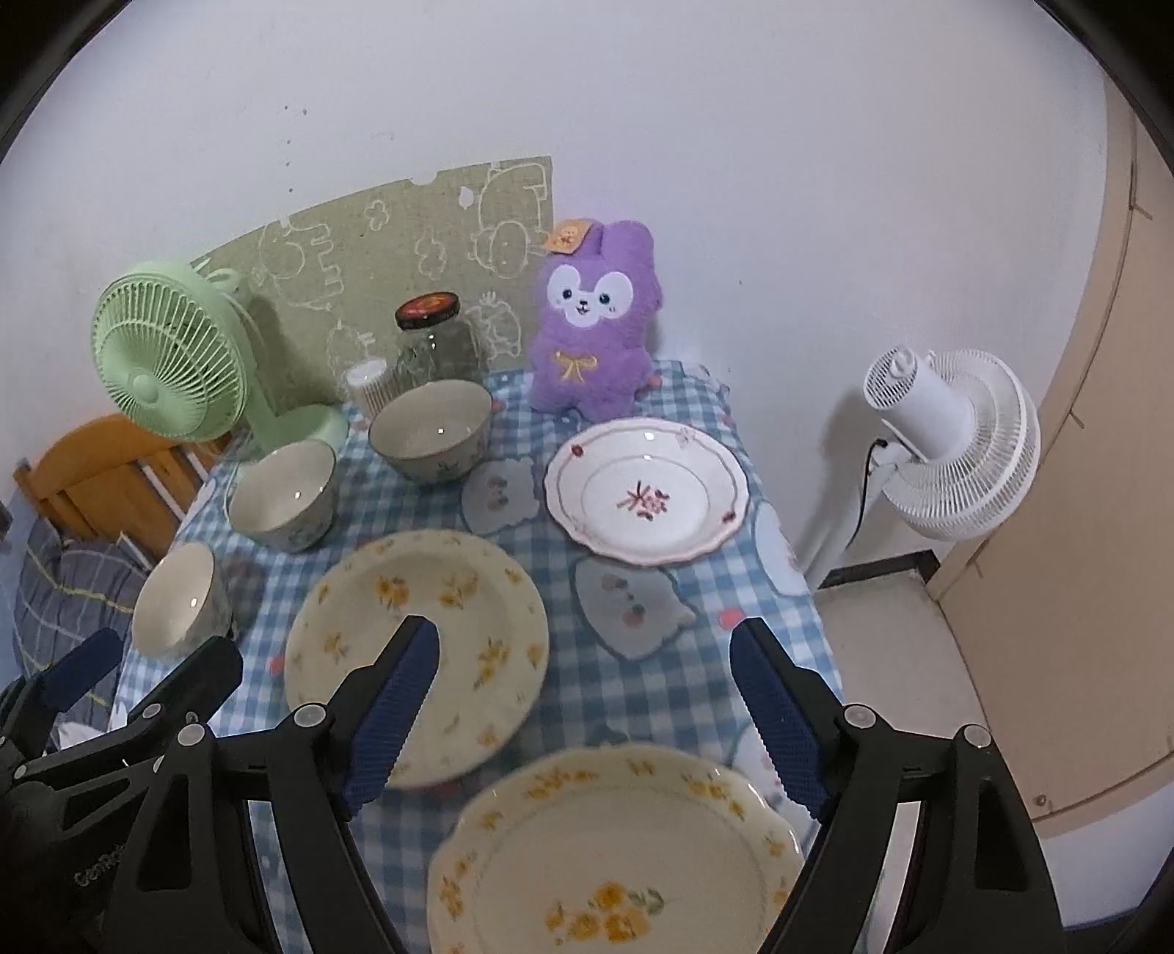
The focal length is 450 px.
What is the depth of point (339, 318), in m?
0.478
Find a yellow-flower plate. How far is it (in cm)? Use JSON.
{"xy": [650, 849], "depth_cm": 20.8}
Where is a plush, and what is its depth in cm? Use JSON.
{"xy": [596, 293], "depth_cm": 41.5}
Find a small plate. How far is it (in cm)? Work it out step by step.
Pixel: (646, 492)
Endpoints: (545, 492), (748, 492)
Size in the image = 748 - 545 = 203 px
Physical size ≈ 17.2 cm
Distance from the camera = focal length × physical size / size in the image = 450 × 17.2 / 203 = 38.1 cm
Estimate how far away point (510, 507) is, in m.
0.410
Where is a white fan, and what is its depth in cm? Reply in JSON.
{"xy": [960, 465], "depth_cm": 43.5}
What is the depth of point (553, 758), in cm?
22.9
